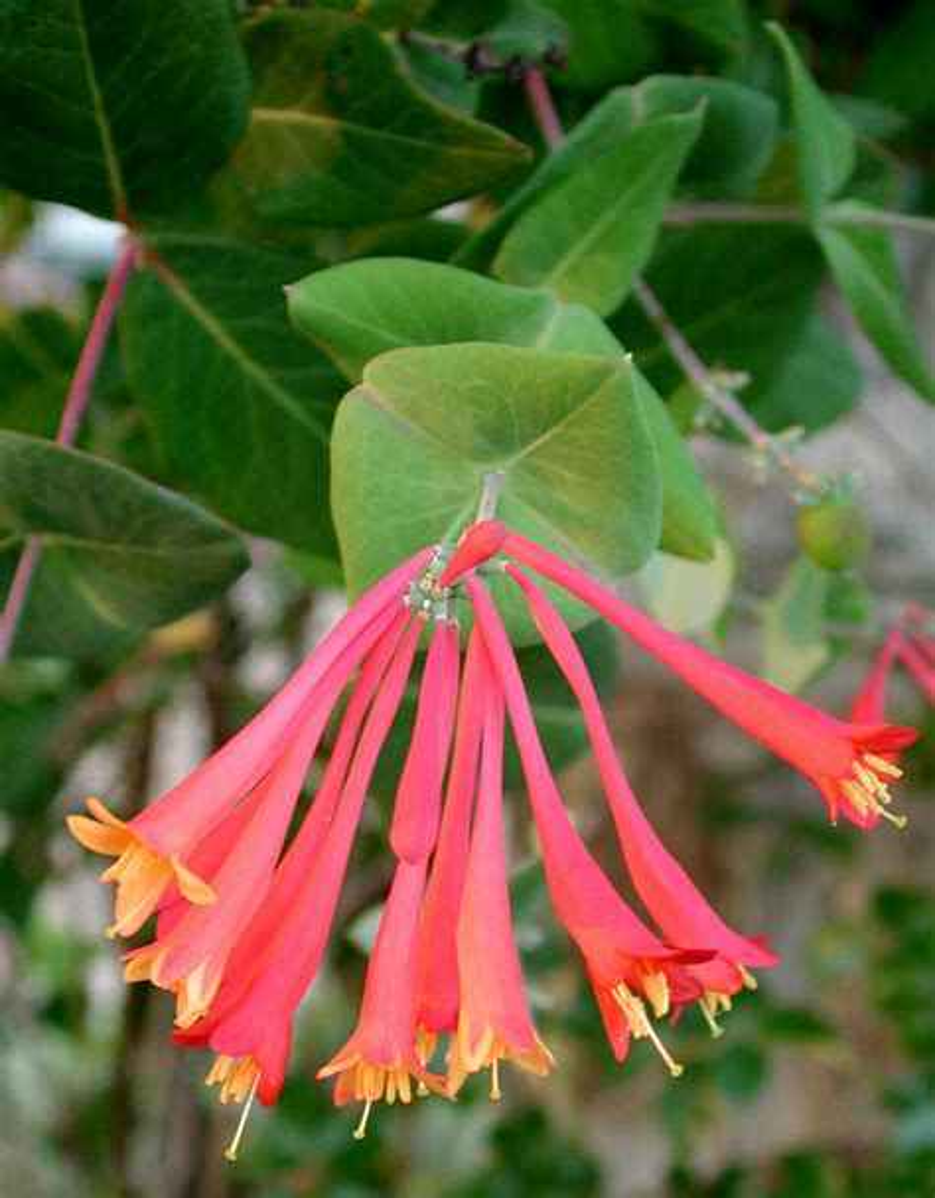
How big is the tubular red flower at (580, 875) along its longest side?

48 millimetres.

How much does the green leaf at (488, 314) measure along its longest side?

45 millimetres.

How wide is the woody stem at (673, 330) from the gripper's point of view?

2 millimetres.

